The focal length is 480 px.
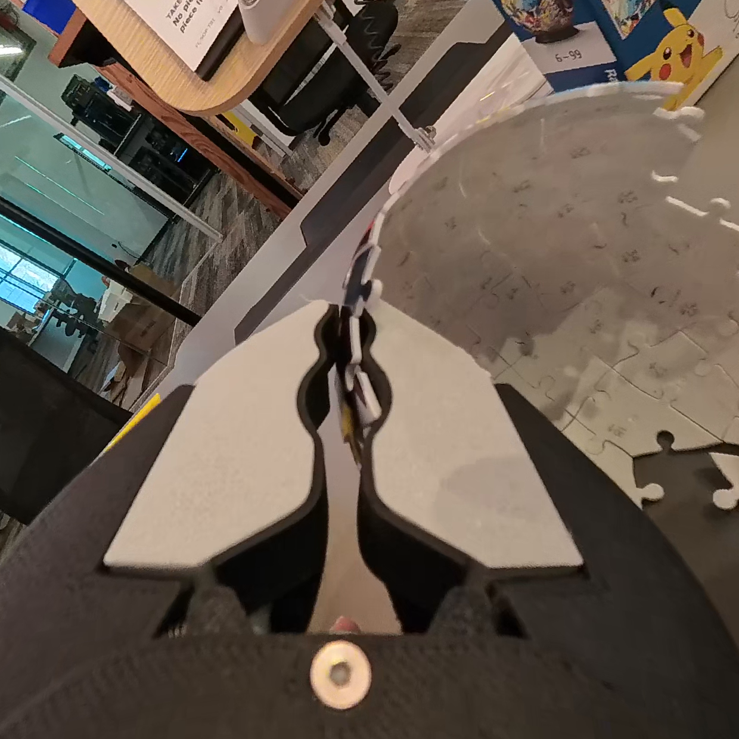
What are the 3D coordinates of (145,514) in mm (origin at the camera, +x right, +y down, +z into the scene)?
(-33, 20, 69)

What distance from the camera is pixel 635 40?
0.203 metres

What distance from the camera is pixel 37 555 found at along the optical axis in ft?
0.208

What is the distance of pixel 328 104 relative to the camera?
1587 mm

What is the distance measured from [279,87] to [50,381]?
146.9cm

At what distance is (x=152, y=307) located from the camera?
388.9cm

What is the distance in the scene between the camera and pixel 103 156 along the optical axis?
139.04 inches

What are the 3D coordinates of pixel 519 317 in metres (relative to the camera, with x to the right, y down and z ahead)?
(0.057, -0.021, 0.189)

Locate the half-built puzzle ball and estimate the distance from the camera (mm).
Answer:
[577,265], 175 mm

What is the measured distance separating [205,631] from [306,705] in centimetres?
1.5

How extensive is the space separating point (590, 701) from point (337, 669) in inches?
0.99

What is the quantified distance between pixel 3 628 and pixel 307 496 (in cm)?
3.9

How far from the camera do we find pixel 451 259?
0.554 feet

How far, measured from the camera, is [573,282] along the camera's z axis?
7.05 inches

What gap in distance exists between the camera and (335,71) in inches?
63.18
